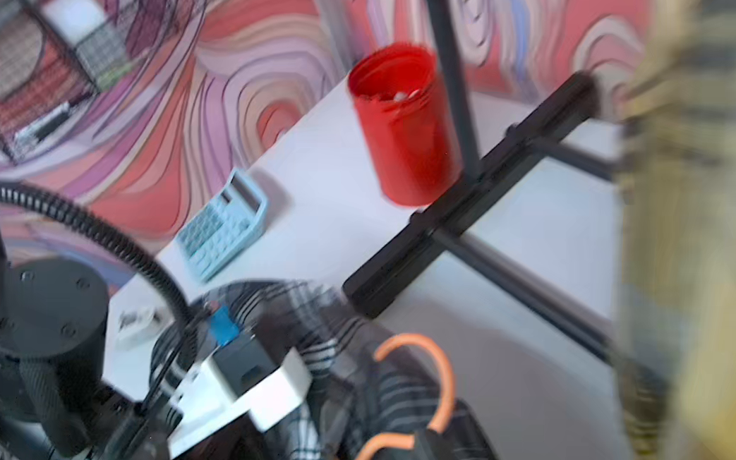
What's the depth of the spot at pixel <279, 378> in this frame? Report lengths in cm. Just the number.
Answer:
24.9
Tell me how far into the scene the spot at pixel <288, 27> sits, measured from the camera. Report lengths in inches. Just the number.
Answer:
31.3
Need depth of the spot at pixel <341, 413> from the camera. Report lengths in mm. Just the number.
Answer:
285
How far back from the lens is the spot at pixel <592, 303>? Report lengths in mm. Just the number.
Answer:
473
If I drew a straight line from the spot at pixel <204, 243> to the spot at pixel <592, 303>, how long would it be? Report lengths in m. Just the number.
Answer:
0.471
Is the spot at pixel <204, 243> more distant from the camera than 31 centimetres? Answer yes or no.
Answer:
yes
